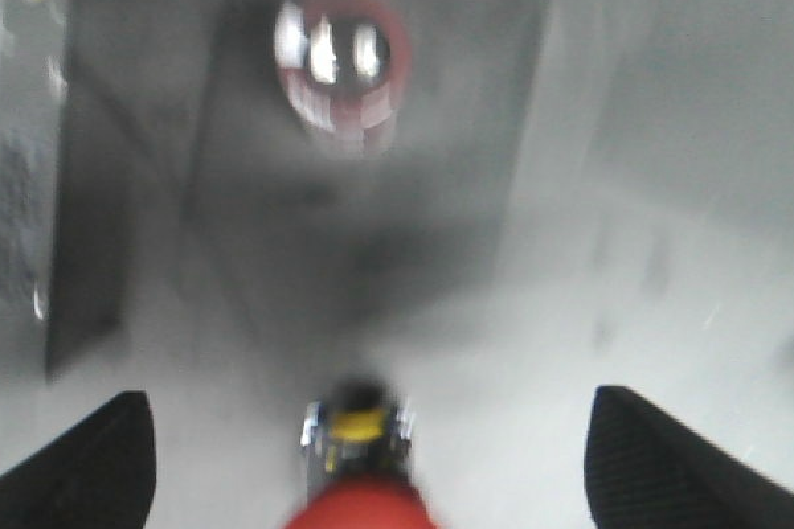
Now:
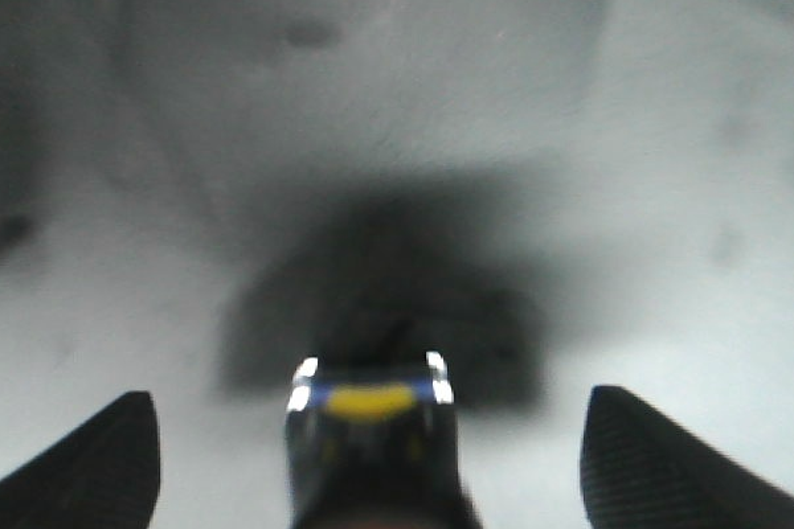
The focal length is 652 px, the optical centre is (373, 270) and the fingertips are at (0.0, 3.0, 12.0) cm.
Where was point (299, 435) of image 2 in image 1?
[310, 454]
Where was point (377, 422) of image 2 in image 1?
[361, 445]
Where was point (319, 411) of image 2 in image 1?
[324, 436]
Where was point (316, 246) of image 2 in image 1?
[320, 331]
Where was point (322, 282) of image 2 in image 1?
[324, 355]
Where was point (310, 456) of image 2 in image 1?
[318, 468]
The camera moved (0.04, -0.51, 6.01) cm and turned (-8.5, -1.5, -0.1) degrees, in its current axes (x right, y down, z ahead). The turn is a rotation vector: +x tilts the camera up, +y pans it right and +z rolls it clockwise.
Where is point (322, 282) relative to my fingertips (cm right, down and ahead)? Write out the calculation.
In image 1: (324, 355)
Lens distortion: small, but the point shifts too little to triangulate reliably
Depth by eye ≈ 14.0 cm
Right of the camera = (x - centre x) * depth / focal length = (322 - 373) * 14.0 / 652 = -1.1 cm
Down from the camera = (y - centre y) * depth / focal length = (282 - 270) * 14.0 / 652 = 0.3 cm
From the fingertips = (right, down, depth) - fingertips = (-1.1, 0.3, 14.0) - (0.0, 3.0, 12.0) = (-1.1, -2.7, 2.0) cm
Is that point where the fingertips would close? no
